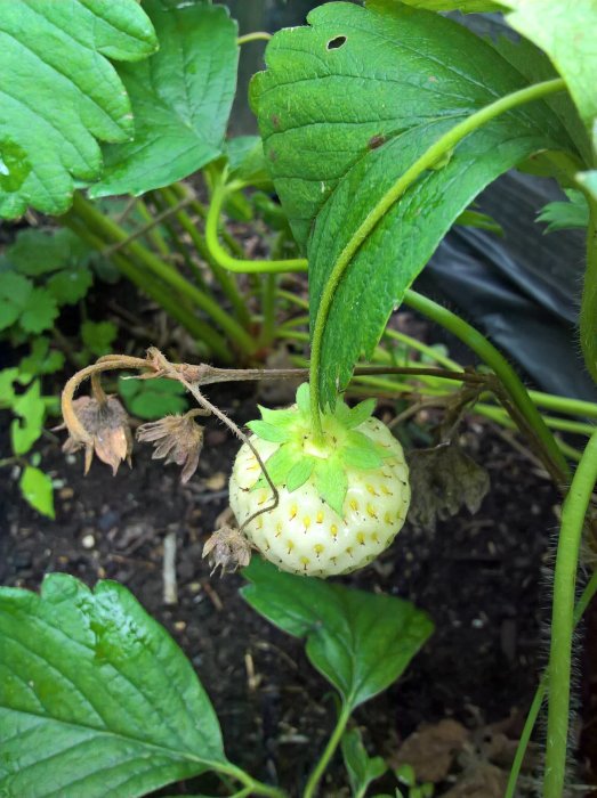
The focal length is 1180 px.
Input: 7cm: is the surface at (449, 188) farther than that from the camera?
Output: Yes
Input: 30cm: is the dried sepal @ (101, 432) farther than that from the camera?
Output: No
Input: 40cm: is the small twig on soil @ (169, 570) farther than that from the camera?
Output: No
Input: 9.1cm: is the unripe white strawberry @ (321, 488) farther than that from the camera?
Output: Yes
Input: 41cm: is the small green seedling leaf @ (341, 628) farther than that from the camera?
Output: No
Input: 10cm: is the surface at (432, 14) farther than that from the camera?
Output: Yes
